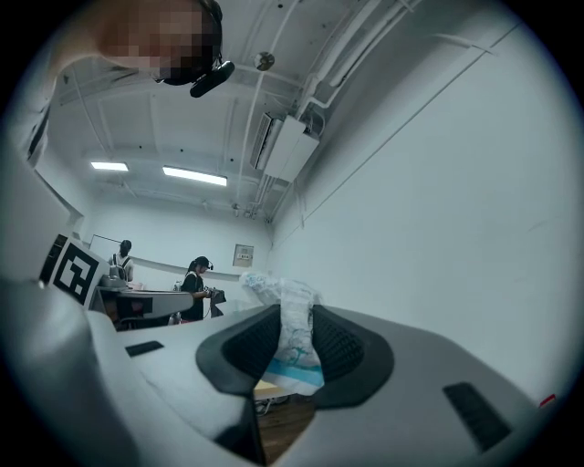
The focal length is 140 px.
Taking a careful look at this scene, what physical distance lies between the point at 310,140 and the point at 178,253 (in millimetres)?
3597

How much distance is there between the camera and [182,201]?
10.010 feet

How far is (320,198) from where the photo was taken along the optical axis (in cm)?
171.6

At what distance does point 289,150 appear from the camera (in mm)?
1735

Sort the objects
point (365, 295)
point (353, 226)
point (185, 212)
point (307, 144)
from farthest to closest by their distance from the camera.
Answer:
1. point (185, 212)
2. point (307, 144)
3. point (353, 226)
4. point (365, 295)

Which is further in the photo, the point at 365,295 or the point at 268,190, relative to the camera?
the point at 268,190

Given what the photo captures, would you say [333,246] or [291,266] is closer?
[333,246]

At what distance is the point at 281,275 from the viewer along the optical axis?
262.5cm

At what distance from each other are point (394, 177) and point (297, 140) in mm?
1317

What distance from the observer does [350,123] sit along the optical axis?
1.347m

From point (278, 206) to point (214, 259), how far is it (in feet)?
6.650

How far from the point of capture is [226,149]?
2153 mm

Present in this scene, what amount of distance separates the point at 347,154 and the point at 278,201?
1.999 m

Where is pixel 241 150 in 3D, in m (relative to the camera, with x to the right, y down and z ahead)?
(-0.982, -1.623, 2.272)

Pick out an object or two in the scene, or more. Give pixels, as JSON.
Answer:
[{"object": "wad", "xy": [290, 314]}]

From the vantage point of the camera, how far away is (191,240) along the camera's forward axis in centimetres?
295.5

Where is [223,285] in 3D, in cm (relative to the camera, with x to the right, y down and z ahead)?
(-168.7, 118.0, 300.9)

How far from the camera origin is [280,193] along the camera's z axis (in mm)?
3085
